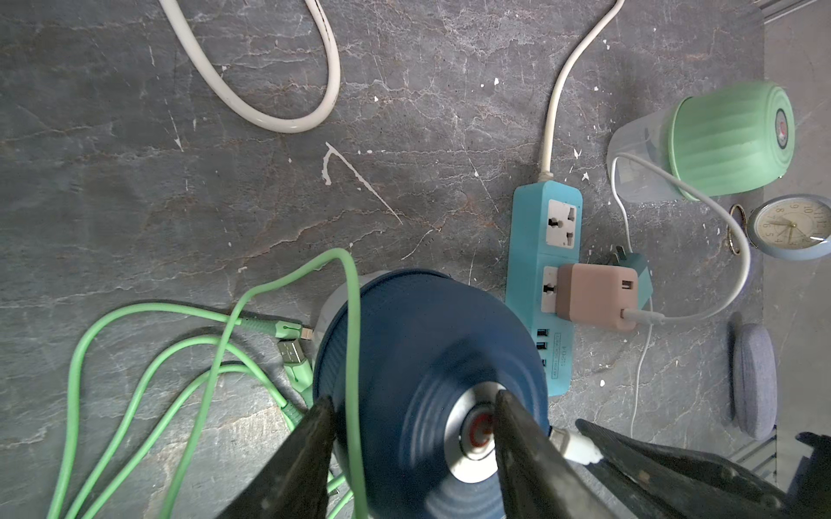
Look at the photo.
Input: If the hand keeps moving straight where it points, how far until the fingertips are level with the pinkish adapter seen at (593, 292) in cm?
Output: 10.4
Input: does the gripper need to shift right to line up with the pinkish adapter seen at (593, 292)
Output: yep
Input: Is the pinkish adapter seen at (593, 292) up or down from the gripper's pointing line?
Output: down
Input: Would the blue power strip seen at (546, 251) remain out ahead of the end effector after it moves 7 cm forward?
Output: yep
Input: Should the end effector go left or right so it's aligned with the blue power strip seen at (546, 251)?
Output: right
